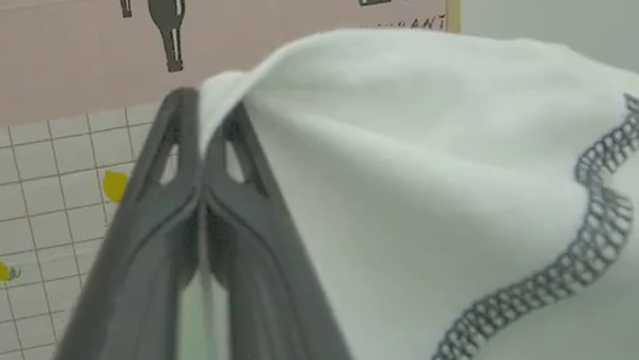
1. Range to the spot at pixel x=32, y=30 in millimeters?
655
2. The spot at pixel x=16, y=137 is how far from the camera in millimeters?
703
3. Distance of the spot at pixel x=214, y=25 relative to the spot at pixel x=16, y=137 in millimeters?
289
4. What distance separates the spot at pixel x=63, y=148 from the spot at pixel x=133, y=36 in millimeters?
173
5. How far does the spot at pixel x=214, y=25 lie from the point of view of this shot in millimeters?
733
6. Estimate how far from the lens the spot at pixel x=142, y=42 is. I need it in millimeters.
710
